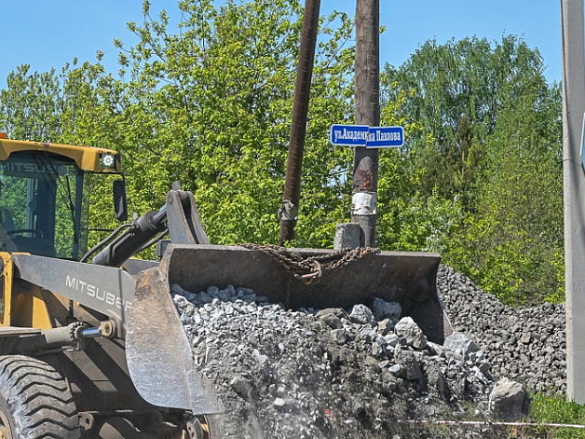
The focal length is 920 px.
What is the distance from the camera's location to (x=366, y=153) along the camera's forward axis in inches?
351

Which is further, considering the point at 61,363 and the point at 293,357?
the point at 61,363

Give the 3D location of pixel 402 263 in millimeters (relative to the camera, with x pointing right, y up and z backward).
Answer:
(827, -329, -6964)

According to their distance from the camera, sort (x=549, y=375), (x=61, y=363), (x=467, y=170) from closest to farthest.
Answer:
(x=61, y=363), (x=549, y=375), (x=467, y=170)

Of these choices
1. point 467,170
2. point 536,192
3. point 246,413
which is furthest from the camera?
point 467,170

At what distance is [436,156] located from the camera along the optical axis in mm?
45996

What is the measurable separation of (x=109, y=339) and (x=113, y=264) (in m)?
1.53

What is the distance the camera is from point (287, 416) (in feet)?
18.3

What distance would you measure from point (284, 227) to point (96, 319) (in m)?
3.65

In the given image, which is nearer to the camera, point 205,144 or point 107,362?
point 107,362

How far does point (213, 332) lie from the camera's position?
563 cm

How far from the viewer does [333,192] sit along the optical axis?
696 inches

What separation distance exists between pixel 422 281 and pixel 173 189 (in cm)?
209

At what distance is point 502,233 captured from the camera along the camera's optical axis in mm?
24620

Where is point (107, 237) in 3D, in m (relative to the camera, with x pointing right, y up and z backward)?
(-1.65, -0.16, -8.20)

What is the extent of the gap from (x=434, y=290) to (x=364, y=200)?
2042 mm

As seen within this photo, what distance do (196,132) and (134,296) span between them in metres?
12.7

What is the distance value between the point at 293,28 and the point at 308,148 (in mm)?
3471

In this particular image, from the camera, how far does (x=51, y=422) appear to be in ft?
19.8

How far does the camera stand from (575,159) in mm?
9439

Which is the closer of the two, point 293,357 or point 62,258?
point 293,357

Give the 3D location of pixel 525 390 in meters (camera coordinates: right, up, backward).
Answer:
(1.60, -1.17, -6.38)

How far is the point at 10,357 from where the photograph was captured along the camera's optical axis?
255 inches
